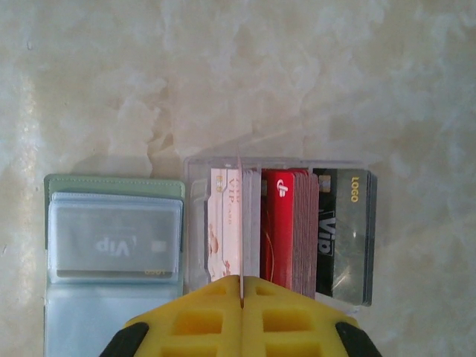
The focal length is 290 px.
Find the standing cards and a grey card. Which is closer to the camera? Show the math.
Standing cards: pixel (286, 230), depth ≈ 18.5 cm
Grey card: pixel (111, 245), depth ≈ 22.0 cm
Depths: 18.5 < 22.0
Answer: standing cards
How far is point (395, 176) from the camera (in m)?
0.260
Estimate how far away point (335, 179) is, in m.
0.188
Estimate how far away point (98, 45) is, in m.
0.220
